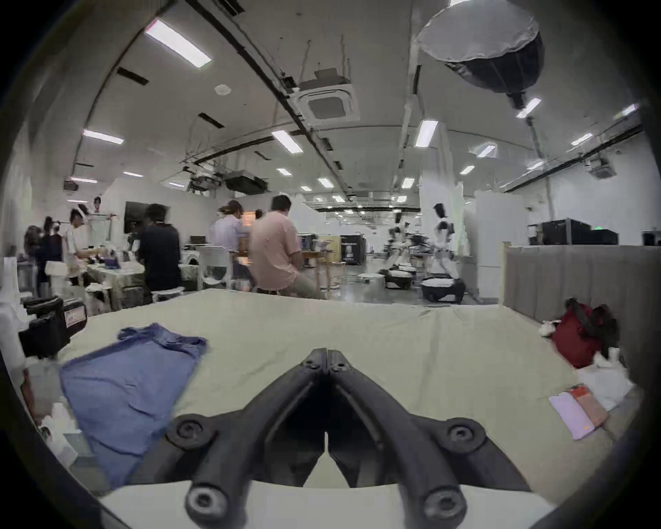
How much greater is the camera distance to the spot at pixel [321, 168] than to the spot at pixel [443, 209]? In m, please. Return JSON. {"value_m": 4.53}
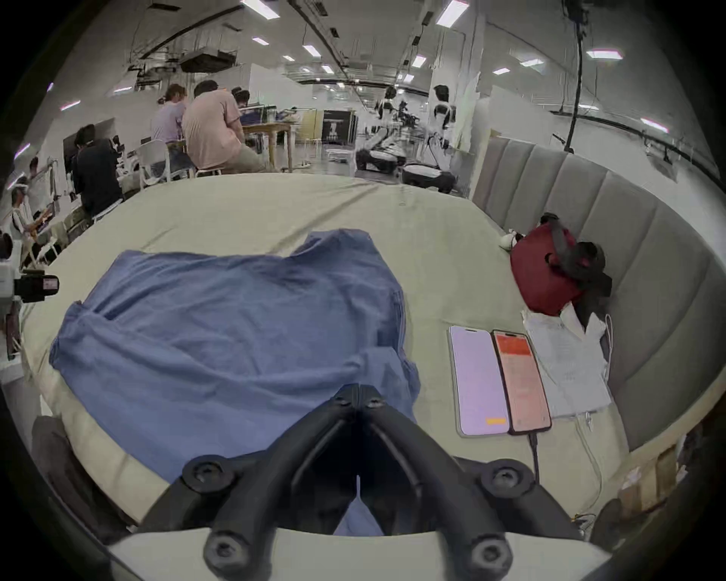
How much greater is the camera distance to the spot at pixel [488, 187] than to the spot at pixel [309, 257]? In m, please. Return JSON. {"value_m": 0.39}
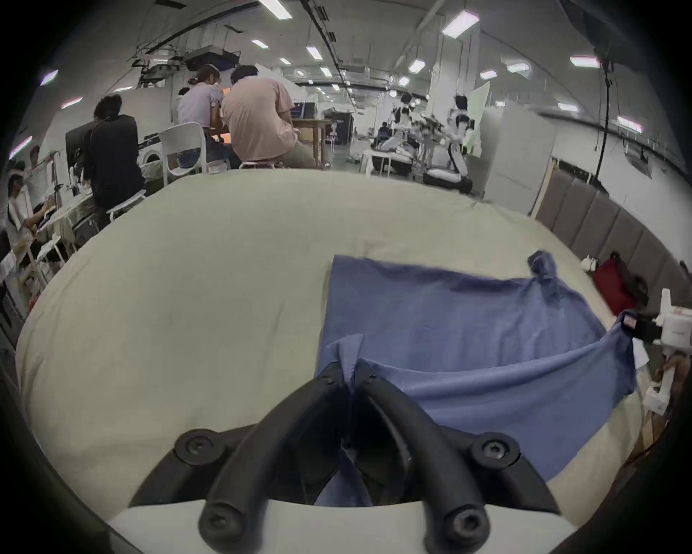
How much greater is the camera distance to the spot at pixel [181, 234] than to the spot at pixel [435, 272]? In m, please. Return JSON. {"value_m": 0.05}
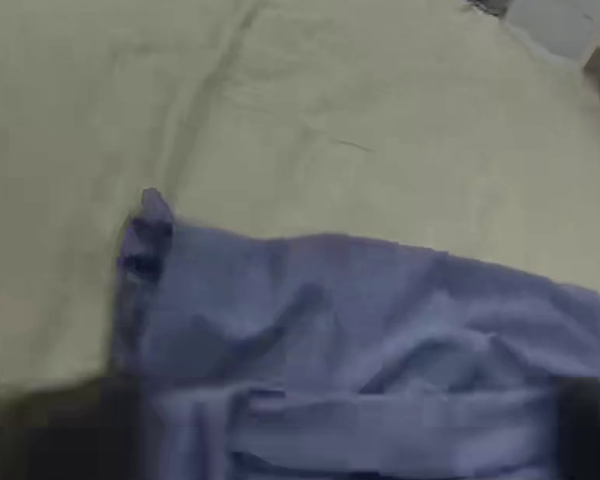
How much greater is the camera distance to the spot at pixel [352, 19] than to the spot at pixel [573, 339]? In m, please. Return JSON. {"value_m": 0.19}
